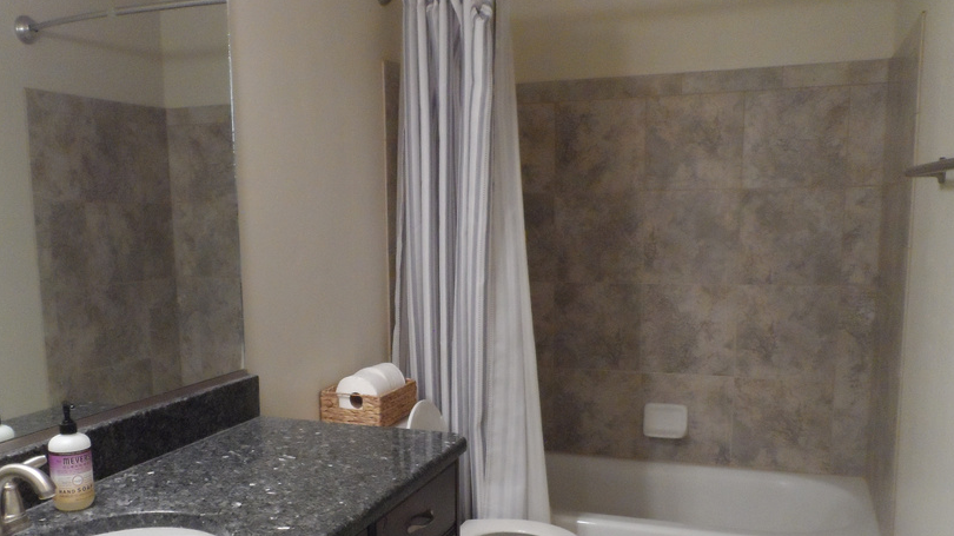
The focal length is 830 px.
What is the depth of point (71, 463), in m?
1.396
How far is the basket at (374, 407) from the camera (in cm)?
240.8
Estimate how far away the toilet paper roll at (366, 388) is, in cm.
235.4
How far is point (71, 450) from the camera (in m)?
1.396
